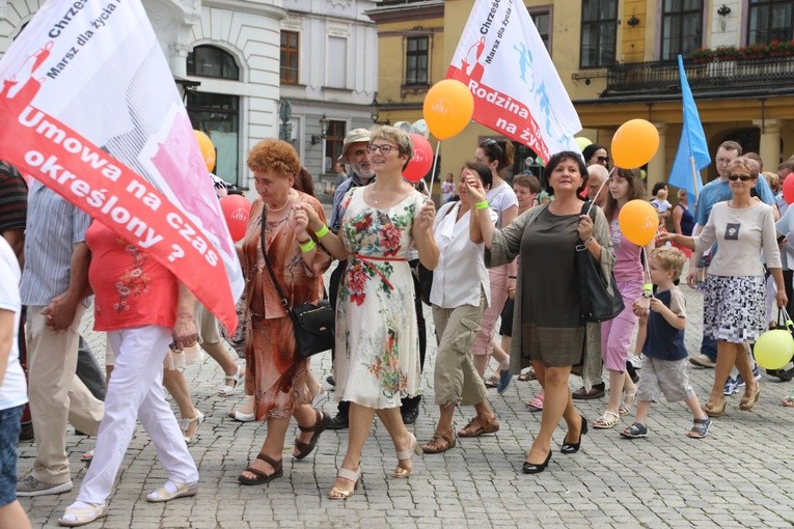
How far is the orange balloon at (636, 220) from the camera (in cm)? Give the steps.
Opposite edges: (640, 199), (640, 246)
True span ≈ 30.5 cm
Apparent span = 246 - 199 = 47 px
Focal length ≈ 1070 px
Depth = focal length * true span / apparent span = 1070 * 30.5 / 47 = 694.4 cm
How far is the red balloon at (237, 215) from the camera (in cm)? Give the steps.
Opposite edges: (227, 194), (242, 238)
True span ≈ 30.9 cm
Apparent span = sqrt((242 - 227)^2 + (238 - 194)^2) = 46 px
Depth = focal length * true span / apparent span = 1070 * 30.9 / 46 = 718.8 cm
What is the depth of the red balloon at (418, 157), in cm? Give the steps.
Opposite edges: (420, 134), (413, 183)
True span ≈ 34.8 cm
Apparent span = sqrt((420 - 413)^2 + (183 - 134)^2) = 49 px
Depth = focal length * true span / apparent span = 1070 * 34.8 / 49 = 759.9 cm
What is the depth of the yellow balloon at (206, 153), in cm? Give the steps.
Opposite edges: (196, 129), (212, 172)
True span ≈ 31.8 cm
Apparent span = sqrt((212 - 196)^2 + (172 - 129)^2) = 46 px
Depth = focal length * true span / apparent span = 1070 * 31.8 / 46 = 739.7 cm
